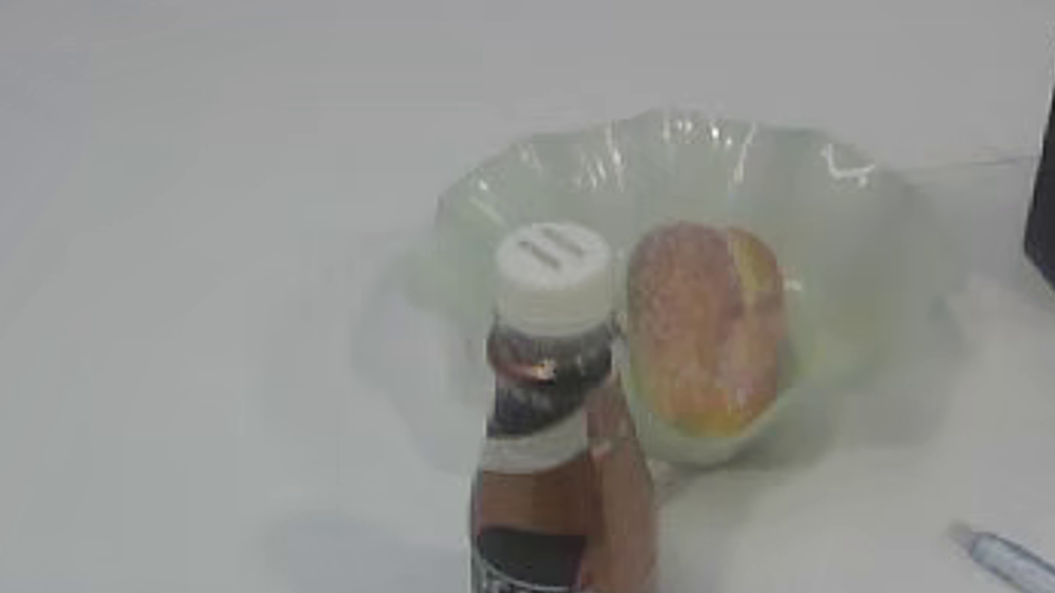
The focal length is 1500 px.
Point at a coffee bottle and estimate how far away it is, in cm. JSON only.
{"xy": [561, 515], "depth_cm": 42.3}
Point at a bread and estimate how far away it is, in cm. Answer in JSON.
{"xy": [701, 285], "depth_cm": 56.4}
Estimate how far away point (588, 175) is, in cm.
66.7
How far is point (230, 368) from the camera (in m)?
0.623
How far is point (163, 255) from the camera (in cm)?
68.7
